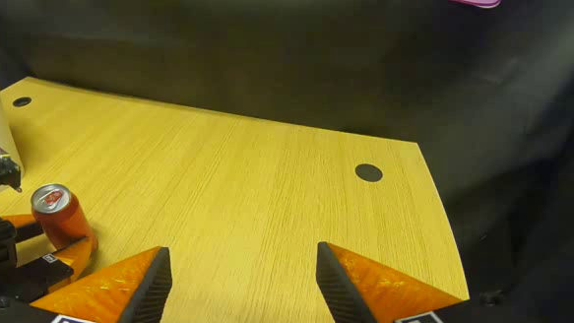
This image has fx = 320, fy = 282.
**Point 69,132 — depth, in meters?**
0.516 m.

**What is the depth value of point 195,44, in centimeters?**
53.3 cm.

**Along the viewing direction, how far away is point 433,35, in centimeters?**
48.8 cm.

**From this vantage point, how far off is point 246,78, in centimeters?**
58.8 cm.

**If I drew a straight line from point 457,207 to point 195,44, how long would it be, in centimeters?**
82.1 cm.

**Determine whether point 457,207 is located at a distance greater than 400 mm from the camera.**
Yes.

